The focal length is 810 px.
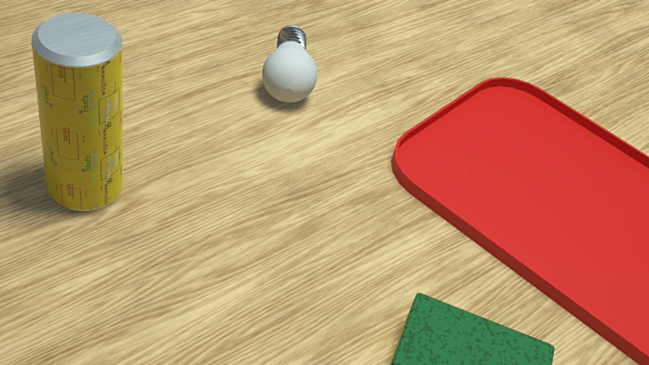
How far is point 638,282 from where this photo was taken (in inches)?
23.82

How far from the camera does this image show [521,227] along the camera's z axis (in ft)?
2.051

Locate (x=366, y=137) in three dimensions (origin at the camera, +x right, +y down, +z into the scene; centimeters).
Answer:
(3.5, -3.7, 67.3)

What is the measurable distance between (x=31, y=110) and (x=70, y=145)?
0.435 ft

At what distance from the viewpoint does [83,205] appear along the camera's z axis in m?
0.557

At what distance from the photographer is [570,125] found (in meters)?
0.728

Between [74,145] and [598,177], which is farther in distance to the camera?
[598,177]

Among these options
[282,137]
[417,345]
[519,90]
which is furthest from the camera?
[519,90]

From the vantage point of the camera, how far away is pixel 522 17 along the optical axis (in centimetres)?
85.2

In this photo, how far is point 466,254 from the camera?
1.967 feet

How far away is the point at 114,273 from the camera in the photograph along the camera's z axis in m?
0.533

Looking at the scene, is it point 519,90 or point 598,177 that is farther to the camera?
point 519,90

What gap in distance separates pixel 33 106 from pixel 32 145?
4.5 cm

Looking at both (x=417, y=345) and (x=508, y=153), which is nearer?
(x=417, y=345)

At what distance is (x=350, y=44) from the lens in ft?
2.506

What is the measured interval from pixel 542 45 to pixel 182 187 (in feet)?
1.380

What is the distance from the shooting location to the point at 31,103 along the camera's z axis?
2.078 ft

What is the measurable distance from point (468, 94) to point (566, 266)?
0.628 ft

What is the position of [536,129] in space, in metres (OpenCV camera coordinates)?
(0.188, -0.047, 0.716)

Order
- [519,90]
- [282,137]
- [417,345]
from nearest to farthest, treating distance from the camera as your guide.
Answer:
[417,345]
[282,137]
[519,90]

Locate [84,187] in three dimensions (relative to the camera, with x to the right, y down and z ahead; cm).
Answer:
(-16.2, 0.4, 54.5)

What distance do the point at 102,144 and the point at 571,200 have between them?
0.372m

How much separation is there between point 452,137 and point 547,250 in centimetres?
13.1
